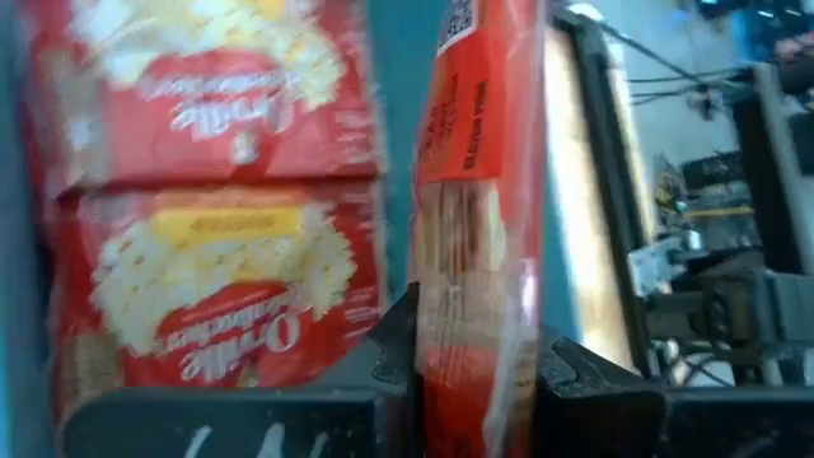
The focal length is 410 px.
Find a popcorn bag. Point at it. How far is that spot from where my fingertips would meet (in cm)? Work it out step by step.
Where the fingertips would meet: at (448, 305), depth: about 11.0 cm
Popcorn bag: at (481, 145), depth: about 6.2 cm
Ahead = object depth - fingertip depth = 6.2 - 11.0 = -4.8 cm
Right of the fingertips: about 0.1 cm
Down from the fingertips: about -3.2 cm
Distance = sqrt(ahead^2 + right^2 + down^2) = sqrt((-4.8)^2 + 0.1^2 + (-3.2)^2) = 5.8 cm
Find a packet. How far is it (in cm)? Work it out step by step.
Position in the image: (196, 90)
Opposite edges: (36, 99), (367, 78)
Size in the image = sqrt((367 - 36)^2 + (99 - 78)^2) = 332 px
Physical size: about 14.2 cm
Depth = focal length * physical size / size in the image = 410 * 14.2 / 332 = 17.5 cm
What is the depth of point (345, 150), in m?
0.22
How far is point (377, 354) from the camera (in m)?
0.07
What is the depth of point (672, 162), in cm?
328.2
